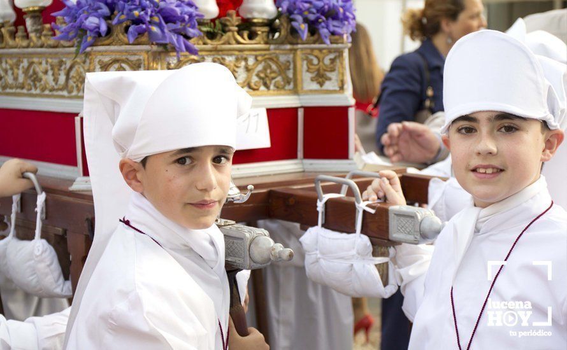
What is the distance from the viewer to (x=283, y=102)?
266 cm

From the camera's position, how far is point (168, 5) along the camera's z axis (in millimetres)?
2256

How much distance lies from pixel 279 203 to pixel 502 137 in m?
0.90

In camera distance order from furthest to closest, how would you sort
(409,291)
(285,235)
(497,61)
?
(285,235)
(409,291)
(497,61)

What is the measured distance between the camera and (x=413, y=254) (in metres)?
2.12

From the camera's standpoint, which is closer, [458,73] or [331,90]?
[458,73]

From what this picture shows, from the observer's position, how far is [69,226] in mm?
2273

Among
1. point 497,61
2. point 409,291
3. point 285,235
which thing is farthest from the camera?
point 285,235

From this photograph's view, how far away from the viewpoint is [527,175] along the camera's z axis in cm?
167

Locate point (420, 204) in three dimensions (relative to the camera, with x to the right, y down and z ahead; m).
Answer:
(0.46, 0.10, 2.71)

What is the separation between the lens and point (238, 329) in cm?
182

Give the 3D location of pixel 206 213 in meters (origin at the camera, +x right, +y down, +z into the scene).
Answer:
(-0.16, 0.08, 1.67)

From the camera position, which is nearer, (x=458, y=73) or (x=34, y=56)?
(x=458, y=73)

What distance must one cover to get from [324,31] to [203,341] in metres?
1.31

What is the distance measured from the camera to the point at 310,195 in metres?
2.29

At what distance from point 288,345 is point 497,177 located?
1.25 metres

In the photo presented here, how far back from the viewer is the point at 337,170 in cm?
271

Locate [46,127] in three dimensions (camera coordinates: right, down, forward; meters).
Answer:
(-0.76, -0.15, 2.55)

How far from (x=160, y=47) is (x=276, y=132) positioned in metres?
0.54

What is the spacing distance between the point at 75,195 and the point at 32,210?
0.23 metres

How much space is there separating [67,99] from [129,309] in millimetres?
1107

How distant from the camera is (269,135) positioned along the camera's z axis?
8.59 ft

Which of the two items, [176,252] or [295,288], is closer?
[176,252]
